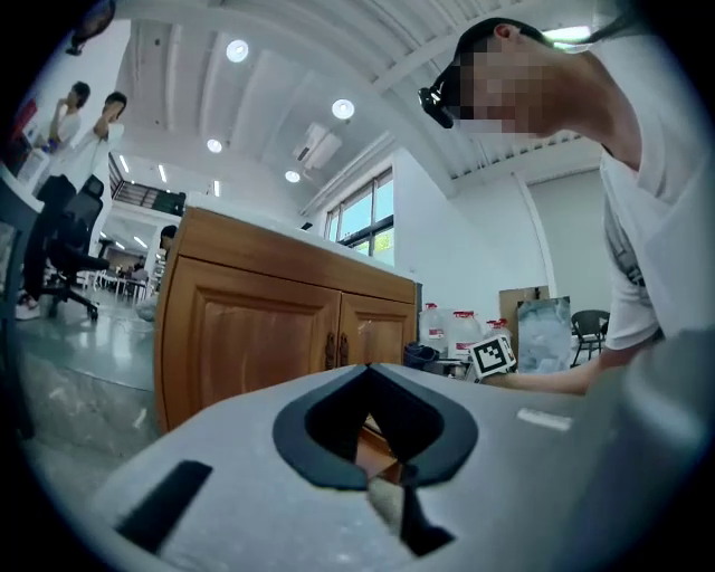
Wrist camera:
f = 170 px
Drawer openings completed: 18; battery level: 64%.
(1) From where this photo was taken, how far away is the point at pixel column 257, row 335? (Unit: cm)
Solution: 22.1 cm
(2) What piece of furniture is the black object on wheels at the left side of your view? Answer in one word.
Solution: Chair
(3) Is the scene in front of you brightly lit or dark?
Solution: Brightly lit.
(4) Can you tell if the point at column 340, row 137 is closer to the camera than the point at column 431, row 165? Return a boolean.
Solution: false
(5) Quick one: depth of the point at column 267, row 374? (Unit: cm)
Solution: 22.3 cm
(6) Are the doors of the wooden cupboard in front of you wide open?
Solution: No, they're closed.
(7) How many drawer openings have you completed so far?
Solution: You have completed 18 drawer openings.
